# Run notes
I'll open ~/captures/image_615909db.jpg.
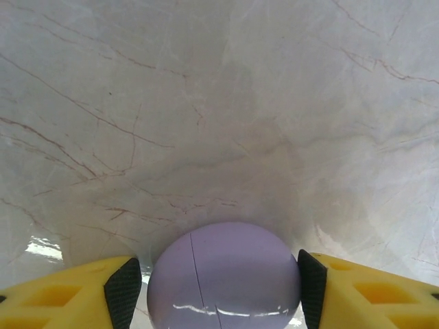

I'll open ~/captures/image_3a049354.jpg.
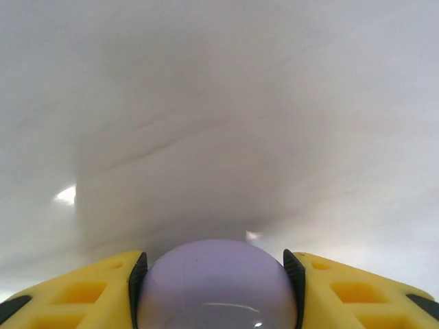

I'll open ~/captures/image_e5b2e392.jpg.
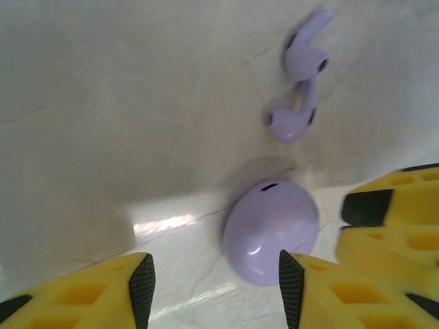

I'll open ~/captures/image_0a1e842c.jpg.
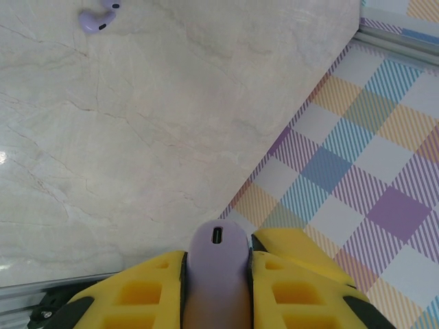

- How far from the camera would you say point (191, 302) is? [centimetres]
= 7.1
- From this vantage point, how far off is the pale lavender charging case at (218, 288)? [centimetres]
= 7.1
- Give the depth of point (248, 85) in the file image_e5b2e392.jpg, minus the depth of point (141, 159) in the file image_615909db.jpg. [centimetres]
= 3.4
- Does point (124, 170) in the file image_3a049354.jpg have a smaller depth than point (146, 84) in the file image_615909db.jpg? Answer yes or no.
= No.
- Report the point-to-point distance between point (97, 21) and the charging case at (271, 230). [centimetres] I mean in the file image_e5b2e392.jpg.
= 9.3
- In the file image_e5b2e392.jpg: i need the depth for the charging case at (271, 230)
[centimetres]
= 10.8
